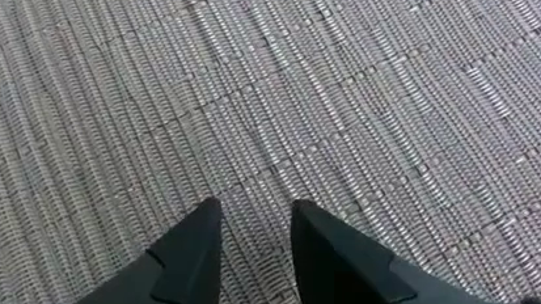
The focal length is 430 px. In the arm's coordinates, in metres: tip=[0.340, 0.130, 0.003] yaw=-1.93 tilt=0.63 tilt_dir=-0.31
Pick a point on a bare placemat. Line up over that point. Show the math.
Bare placemat: pixel (335, 71)
Spot straight below the gripper: (270, 226)
Error right in the image ≈ 0.020 m
Error up in the image ≈ 0.046 m
Image right, in the arm's axes = (cos(yaw), sin(yaw)) = (cos(-1.93), sin(-1.93)) = (-0.352, -0.936)
Image up, in the arm's axes = (-sin(yaw), cos(yaw)) = (0.936, -0.352)
Move = error right × image right + error up × image up = 0.020 × (-0.352, -0.936) + 0.046 × (0.936, -0.352) = (0.036, -0.035) m
Target = tip + move = (0.340, 0.130) + (0.036, -0.035) = (0.376, 0.095) m
Length of the move = √(0.036² + (-0.035)²) = 0.050 m
Lined up before the move (within 0.02 m)? 0.050 ≥ 0.02, so no
